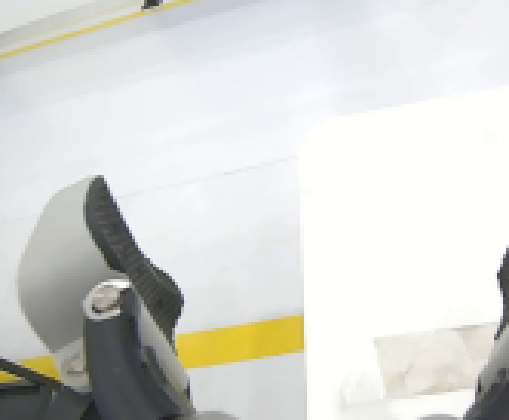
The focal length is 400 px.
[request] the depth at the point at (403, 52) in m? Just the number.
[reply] 1.6
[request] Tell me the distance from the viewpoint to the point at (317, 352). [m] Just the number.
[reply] 0.3
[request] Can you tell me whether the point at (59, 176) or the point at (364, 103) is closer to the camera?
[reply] point at (364, 103)
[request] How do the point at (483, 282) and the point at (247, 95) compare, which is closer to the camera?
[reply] point at (483, 282)
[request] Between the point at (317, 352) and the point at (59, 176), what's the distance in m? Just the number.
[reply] 1.8
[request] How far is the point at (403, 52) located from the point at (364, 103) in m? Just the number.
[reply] 0.4
